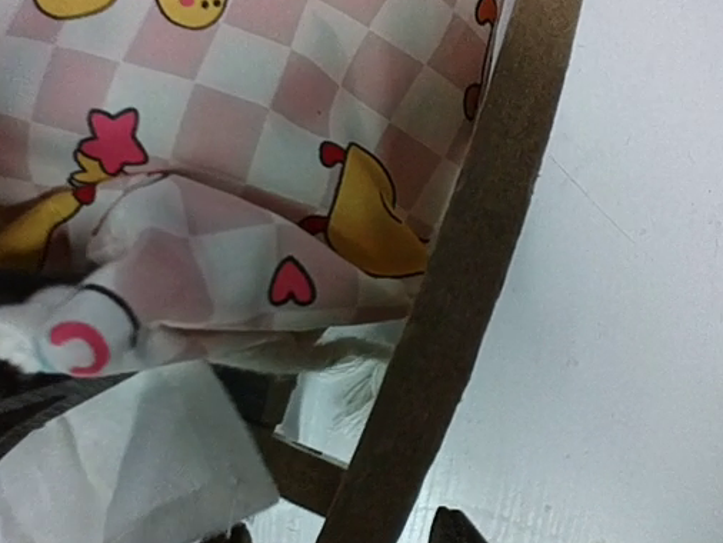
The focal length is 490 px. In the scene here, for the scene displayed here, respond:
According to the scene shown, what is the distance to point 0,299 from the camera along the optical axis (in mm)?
64

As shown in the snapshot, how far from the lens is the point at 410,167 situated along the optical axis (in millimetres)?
117

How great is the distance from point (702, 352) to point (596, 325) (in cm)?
6.0

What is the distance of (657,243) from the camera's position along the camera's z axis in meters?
0.209

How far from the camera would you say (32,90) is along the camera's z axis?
8.3 cm

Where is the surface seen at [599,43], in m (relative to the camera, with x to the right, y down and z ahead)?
(0.128, -0.122, 0.224)

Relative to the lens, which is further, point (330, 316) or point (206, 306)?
point (330, 316)

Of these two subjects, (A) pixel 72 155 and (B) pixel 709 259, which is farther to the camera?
(B) pixel 709 259

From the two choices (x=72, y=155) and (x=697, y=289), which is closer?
(x=72, y=155)

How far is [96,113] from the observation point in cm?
8.7

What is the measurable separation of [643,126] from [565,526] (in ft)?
0.658

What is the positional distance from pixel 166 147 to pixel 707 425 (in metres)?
0.255

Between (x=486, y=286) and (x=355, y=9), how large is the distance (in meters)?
0.071

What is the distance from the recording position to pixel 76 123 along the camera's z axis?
0.086 m

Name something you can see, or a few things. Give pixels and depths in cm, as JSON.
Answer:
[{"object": "footboard", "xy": [463, 275], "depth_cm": 7.7}]

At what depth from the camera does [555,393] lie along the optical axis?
209 mm

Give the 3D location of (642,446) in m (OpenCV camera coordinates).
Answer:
(0.135, 0.082, 0.199)

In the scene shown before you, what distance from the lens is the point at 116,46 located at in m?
0.086
